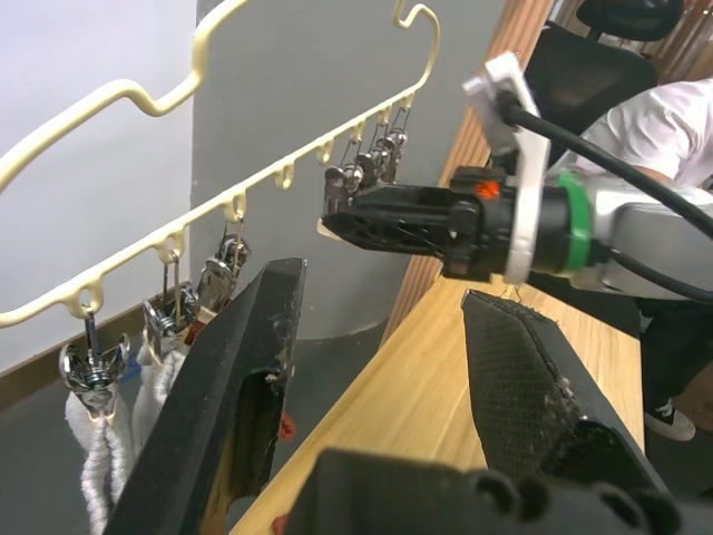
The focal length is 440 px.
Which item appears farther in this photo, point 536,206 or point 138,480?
point 536,206

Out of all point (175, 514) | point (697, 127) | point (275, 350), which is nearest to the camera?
point (175, 514)

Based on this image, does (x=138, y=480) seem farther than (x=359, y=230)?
No

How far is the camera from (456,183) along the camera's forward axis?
232mm

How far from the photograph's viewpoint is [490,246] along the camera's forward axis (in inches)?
9.00

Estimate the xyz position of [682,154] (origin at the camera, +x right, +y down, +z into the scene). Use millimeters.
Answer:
(650, -225, 867)

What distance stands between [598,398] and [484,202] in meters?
0.169

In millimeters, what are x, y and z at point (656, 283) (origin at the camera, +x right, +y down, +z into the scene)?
(150, 9, 218)

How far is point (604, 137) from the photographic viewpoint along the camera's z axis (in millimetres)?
923

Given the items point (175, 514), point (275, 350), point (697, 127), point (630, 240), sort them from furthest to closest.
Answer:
point (697, 127), point (630, 240), point (275, 350), point (175, 514)

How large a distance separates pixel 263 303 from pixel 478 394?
0.047 meters

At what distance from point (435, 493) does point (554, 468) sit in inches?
1.07

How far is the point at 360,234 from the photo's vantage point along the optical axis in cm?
24.3

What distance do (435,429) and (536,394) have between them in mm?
373

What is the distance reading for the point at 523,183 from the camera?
0.220m

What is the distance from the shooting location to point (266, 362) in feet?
0.216

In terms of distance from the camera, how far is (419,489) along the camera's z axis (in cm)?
4.8

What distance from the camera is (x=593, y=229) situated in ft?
0.740

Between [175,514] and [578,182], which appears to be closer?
[175,514]

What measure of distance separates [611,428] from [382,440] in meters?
0.370

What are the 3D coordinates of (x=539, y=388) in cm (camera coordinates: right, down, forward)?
(2.9, 2.0, 7.0)

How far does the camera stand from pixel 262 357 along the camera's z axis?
6.7cm
